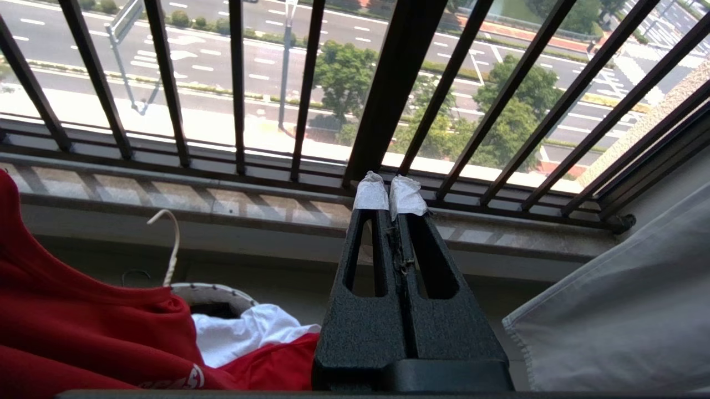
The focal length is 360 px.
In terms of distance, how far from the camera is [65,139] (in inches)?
32.25

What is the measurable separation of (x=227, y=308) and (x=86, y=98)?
1.797ft

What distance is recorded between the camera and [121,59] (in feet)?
2.239

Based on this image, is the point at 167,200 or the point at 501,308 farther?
the point at 501,308

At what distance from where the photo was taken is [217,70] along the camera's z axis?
0.718 meters

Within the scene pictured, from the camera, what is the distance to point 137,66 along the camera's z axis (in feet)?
2.293

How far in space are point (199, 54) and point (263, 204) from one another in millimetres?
364

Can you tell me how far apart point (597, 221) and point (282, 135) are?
3.017 ft

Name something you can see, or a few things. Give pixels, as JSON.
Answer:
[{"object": "thin whitish wire hanger", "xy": [177, 243]}]

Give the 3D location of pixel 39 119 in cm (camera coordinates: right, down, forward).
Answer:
(-72.5, -18.3, 80.8)

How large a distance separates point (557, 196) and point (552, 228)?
99 millimetres

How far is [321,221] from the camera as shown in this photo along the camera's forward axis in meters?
0.901

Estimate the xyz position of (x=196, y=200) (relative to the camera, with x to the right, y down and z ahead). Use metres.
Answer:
(-0.384, 0.002, 0.857)

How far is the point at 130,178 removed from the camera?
865 mm

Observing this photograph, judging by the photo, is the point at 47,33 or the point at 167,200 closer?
the point at 47,33

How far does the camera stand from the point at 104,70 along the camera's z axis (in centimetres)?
70.7

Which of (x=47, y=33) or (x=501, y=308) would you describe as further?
(x=501, y=308)

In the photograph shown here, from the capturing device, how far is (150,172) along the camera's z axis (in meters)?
0.864
